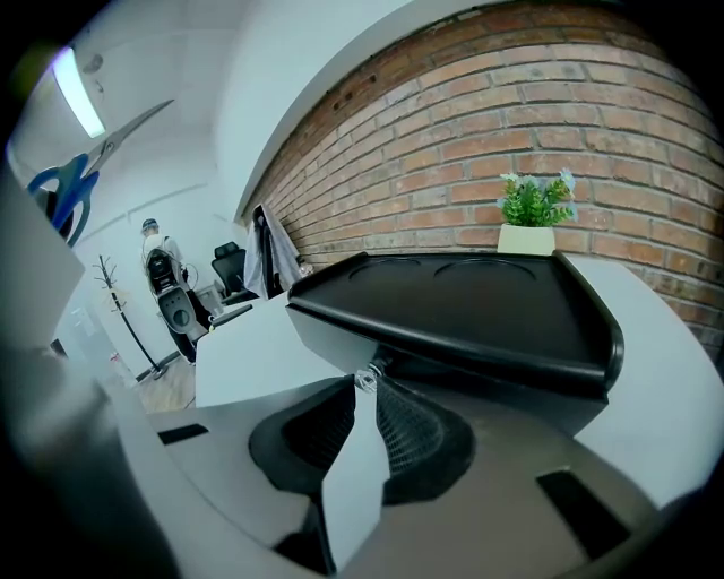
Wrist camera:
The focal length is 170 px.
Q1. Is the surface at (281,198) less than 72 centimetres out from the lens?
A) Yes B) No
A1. B)

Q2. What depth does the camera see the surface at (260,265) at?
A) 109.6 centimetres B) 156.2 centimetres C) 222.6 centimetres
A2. A)

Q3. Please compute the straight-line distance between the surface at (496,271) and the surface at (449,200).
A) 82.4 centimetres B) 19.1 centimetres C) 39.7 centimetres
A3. C)

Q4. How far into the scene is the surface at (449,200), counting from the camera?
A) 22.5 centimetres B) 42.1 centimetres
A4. B)

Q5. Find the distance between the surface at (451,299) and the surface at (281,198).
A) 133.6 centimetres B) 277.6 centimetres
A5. A)

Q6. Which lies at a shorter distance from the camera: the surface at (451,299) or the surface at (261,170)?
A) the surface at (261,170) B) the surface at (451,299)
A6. B)

